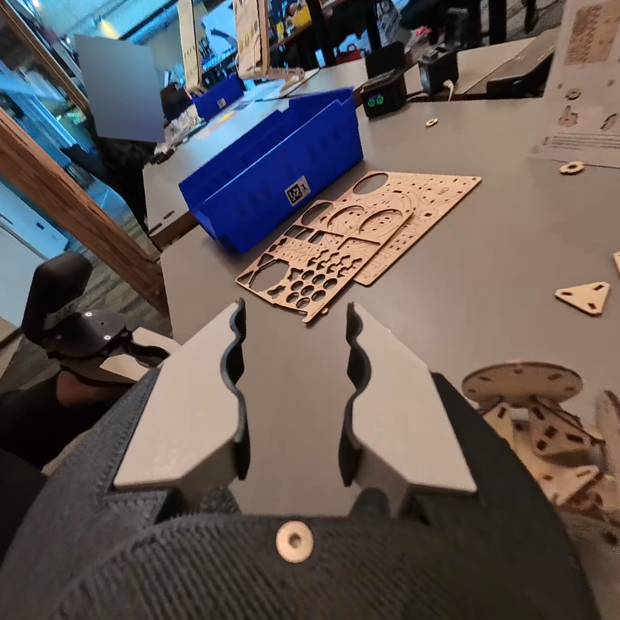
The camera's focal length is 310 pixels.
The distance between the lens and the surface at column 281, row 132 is 63.4 cm.
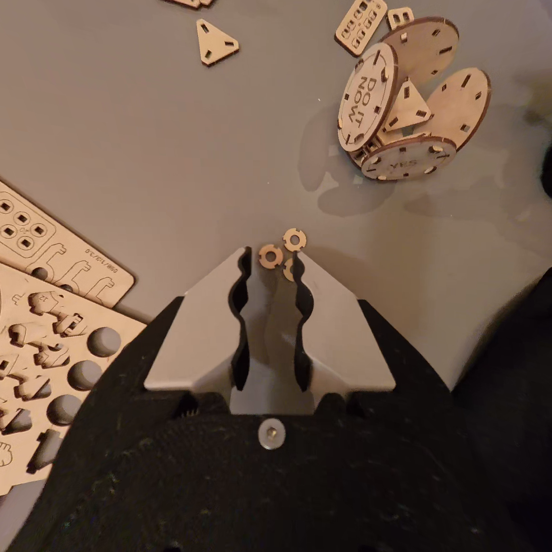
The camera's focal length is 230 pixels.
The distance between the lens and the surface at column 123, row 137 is 14.6 cm.
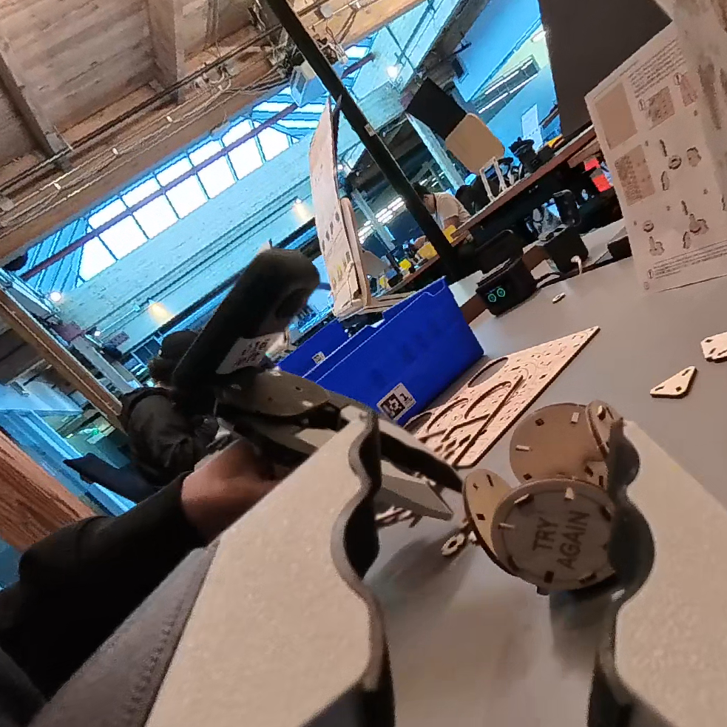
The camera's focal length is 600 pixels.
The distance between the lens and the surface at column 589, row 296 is 63.3 cm.
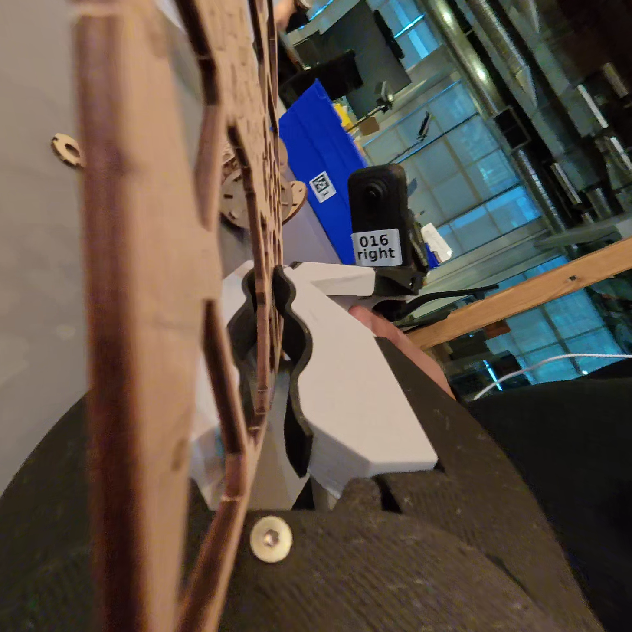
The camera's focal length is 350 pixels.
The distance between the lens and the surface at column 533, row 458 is 27.1 cm.
